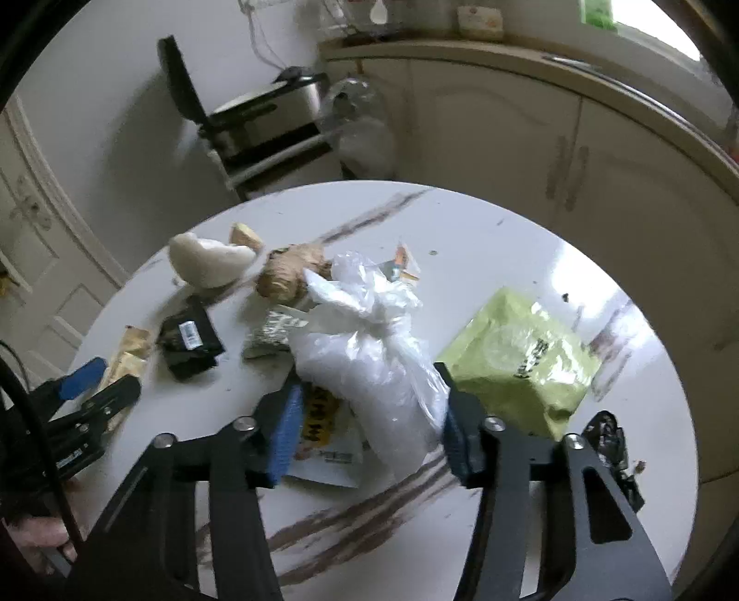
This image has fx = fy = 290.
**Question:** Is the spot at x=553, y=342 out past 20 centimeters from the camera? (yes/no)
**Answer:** no

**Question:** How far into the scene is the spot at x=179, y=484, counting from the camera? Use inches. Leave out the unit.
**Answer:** 2.1

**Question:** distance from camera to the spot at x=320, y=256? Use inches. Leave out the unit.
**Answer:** 7.2

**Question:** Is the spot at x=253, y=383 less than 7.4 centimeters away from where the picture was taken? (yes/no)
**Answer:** no

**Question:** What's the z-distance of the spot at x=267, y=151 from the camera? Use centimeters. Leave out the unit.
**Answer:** 65.1

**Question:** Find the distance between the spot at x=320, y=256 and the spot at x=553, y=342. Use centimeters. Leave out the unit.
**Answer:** 14.8

